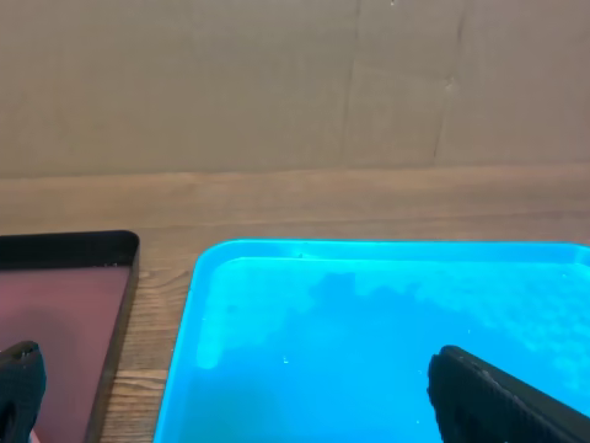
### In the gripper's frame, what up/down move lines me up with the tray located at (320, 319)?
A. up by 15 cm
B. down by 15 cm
B

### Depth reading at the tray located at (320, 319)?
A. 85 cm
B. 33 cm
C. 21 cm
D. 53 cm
B

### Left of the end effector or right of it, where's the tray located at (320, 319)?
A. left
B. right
B

